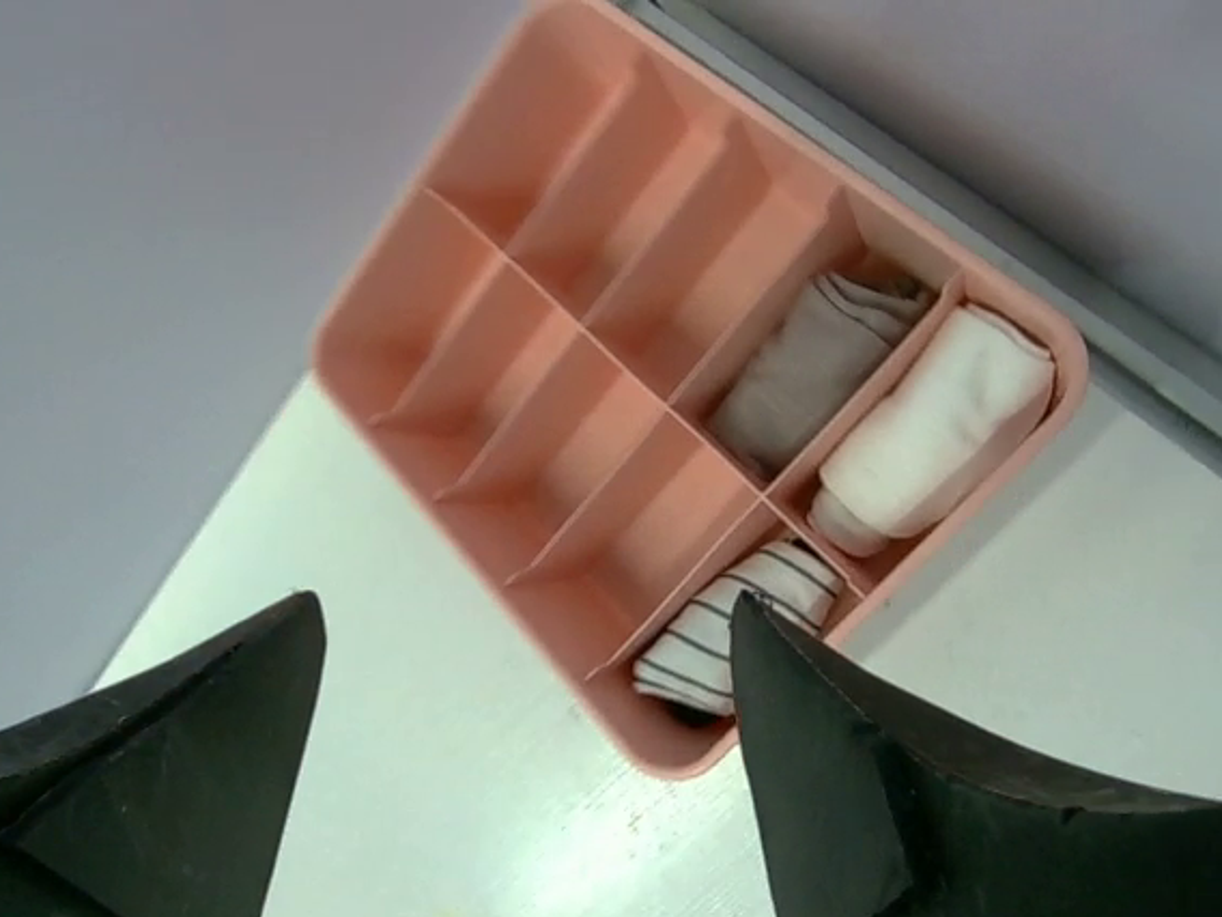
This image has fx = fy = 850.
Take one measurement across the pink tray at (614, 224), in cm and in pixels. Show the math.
Real size ≈ 23.5 cm
Opposite edges: (460, 548), (849, 170)
Size in the image = √((849 − 460)² + (548 − 170)²) = 542 px
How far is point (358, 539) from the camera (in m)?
0.549
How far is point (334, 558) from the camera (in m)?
0.558
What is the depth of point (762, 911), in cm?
41.2
